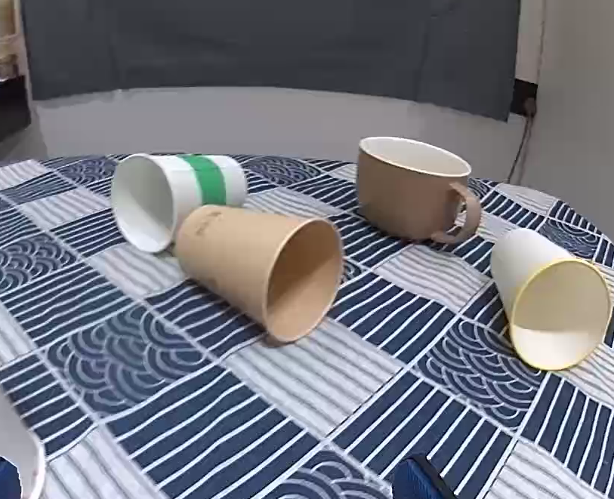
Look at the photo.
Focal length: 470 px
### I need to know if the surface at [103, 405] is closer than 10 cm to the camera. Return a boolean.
False

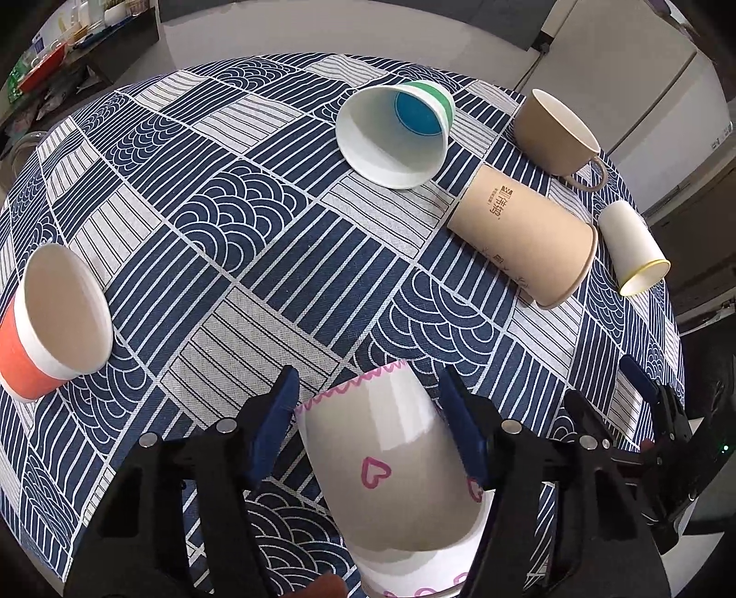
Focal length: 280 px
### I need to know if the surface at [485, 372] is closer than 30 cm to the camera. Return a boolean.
True

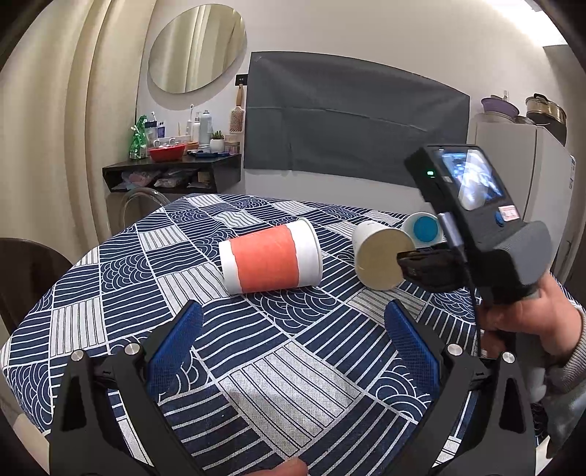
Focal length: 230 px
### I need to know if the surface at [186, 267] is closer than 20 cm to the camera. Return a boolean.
False

